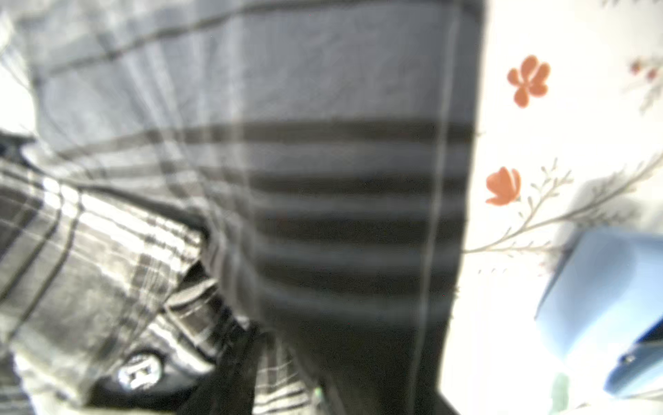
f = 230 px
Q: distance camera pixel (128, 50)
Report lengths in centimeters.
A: 7.1
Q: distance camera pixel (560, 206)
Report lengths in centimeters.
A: 9.7
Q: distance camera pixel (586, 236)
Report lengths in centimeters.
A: 9.7
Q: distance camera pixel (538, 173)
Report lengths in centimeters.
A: 9.6
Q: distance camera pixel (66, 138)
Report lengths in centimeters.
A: 7.7
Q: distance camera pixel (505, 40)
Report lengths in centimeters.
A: 8.8
